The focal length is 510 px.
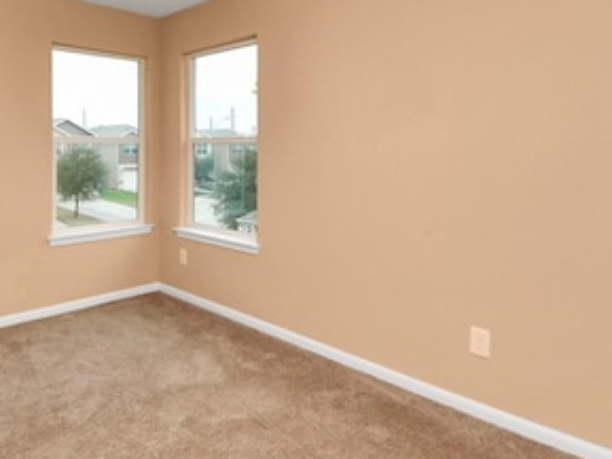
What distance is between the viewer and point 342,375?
3.17 meters

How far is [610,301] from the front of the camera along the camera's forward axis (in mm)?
2475

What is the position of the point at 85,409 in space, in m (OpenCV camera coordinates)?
(-1.11, 0.88, 2.51)

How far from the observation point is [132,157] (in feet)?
13.6

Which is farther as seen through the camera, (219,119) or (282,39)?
(219,119)

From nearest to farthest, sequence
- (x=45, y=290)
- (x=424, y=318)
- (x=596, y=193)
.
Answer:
(x=596, y=193)
(x=424, y=318)
(x=45, y=290)

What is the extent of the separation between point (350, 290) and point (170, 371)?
1152 millimetres

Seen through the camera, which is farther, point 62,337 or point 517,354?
point 62,337

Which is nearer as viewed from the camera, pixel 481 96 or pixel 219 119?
pixel 481 96

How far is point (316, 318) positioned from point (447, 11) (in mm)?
1937

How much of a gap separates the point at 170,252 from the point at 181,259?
0.16 meters

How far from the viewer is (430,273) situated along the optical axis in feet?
9.60

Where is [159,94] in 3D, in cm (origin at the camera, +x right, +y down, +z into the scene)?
(-129, -119, 417)

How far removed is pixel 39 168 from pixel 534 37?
3.14 m

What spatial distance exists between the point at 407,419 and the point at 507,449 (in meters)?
0.41

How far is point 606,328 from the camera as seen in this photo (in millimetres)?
2500

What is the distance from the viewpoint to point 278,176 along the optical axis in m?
3.51

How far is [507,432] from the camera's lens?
275 cm

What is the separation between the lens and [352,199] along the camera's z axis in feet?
10.4

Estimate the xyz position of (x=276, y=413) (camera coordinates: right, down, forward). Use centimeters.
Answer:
(-19, 87, 268)

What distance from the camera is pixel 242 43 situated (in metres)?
3.60

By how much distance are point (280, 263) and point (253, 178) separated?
671 millimetres

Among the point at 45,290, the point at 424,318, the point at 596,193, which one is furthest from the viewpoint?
the point at 45,290
